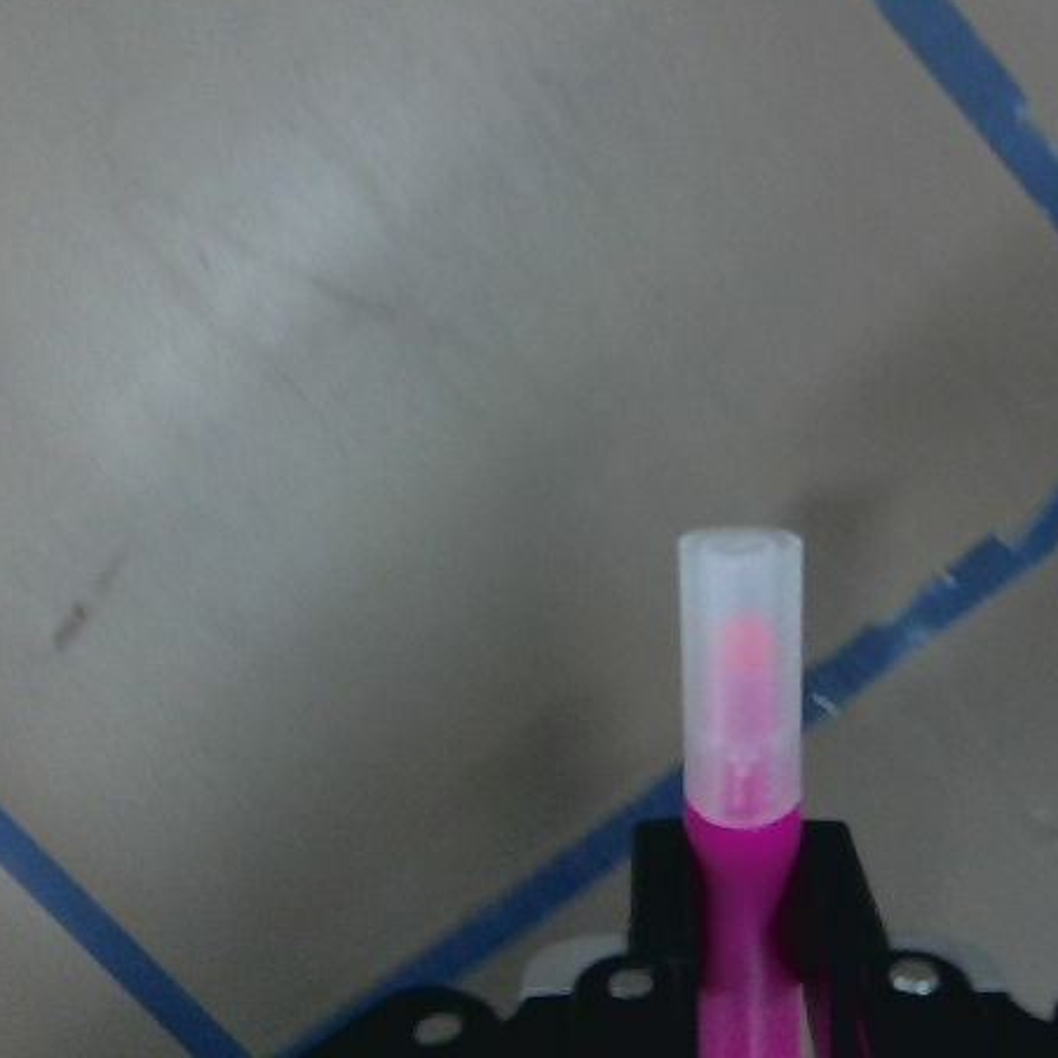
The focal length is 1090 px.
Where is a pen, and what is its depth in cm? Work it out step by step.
Pixel: (740, 575)
Opposite edges: (686, 792), (798, 792)
Apparent span = 798 - 686 = 112 px
Physical span: about 1.5 cm
Distance = focal length * physical span / apparent span = 1090 * 1.5 / 112 = 14.6 cm
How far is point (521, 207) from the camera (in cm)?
19.7
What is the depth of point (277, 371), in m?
0.205
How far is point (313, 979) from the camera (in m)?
0.229
